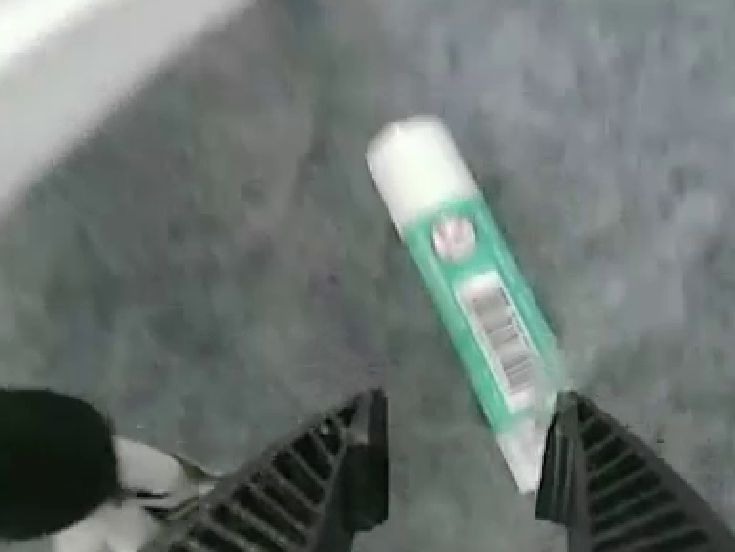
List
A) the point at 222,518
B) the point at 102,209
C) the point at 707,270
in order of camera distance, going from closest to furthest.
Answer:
the point at 222,518
the point at 707,270
the point at 102,209

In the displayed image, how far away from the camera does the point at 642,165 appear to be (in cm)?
19.0

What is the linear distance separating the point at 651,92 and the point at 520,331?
68 mm

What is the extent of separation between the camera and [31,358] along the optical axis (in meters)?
0.214

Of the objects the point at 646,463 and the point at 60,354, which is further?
the point at 60,354

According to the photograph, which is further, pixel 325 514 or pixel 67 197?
pixel 67 197

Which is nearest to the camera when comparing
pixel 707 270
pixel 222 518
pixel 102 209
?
pixel 222 518

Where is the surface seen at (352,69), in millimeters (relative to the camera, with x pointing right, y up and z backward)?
(-4, 52, -218)

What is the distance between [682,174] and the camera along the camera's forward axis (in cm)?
18.6

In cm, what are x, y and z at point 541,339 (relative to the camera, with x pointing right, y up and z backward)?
(3.5, -1.3, -17.3)

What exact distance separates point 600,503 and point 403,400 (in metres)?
0.086

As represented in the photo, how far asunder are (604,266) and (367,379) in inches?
2.27

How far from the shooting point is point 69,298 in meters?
0.216

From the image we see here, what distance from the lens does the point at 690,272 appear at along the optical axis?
0.587ft

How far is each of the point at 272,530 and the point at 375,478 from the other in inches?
0.97

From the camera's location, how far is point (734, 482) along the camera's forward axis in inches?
6.43

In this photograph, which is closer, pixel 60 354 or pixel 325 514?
pixel 325 514

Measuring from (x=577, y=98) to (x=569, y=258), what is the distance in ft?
0.132

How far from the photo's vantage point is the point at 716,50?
0.194m

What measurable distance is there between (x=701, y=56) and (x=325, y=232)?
9.7cm

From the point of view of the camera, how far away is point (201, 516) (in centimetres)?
10.6

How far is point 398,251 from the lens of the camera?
0.198 metres

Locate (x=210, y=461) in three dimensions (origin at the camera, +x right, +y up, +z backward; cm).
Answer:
(-3.4, -4.1, -19.4)
